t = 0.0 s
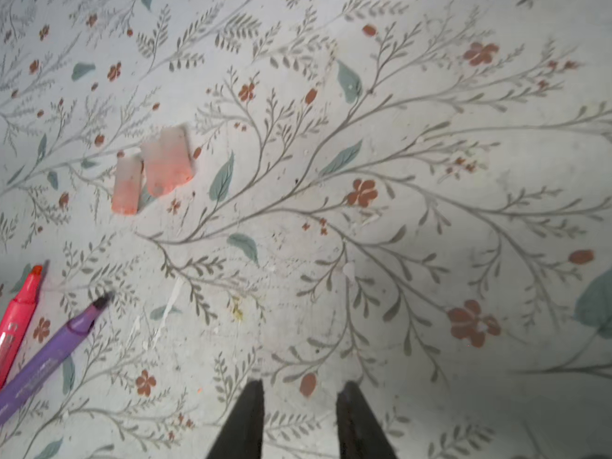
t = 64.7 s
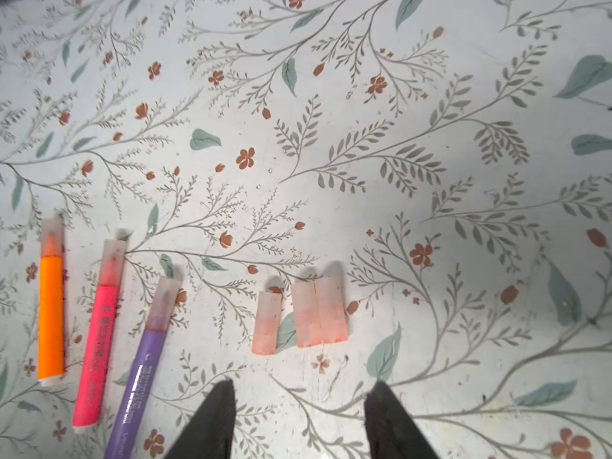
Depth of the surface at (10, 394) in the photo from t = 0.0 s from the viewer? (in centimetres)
20.4 centimetres.
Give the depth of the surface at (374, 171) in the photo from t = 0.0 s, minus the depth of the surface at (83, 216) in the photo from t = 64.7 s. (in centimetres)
-11.7 centimetres.
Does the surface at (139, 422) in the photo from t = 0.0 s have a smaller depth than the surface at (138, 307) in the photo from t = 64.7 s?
Yes.
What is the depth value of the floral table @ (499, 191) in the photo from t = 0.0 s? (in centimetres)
14.4 centimetres.
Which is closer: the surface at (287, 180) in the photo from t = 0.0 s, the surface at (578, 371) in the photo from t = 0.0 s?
The surface at (578, 371) in the photo from t = 0.0 s.
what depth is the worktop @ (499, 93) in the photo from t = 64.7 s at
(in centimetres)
19.0 centimetres.
